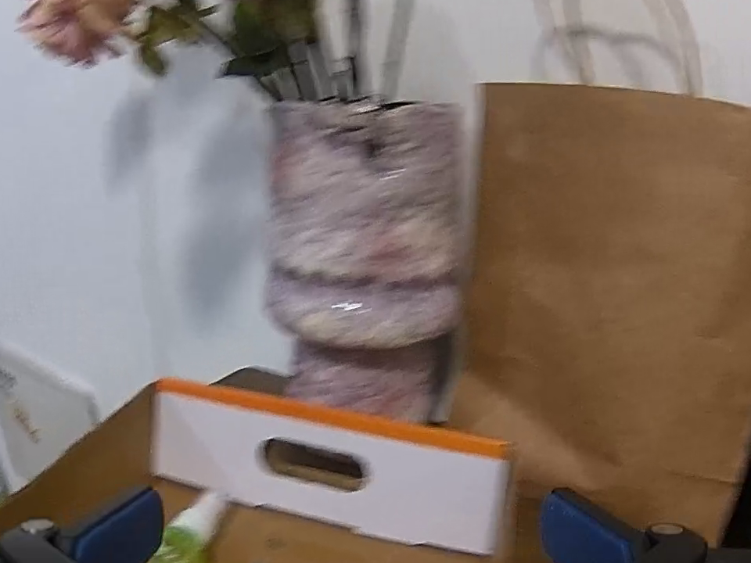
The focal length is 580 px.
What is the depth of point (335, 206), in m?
0.32
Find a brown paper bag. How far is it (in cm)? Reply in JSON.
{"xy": [628, 281], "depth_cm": 30.6}
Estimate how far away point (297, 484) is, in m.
0.34
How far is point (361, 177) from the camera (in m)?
0.31
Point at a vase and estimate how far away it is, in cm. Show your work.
Location: (363, 285)
Endpoints: (271, 258), (459, 263)
Size in the image = √((459 − 271)² + (263 − 258)²) = 188 px
True size ≈ 11.8 cm
Distance = focal length × true size ÷ size in the image = 580 × 11.8 ÷ 188 = 36.4 cm
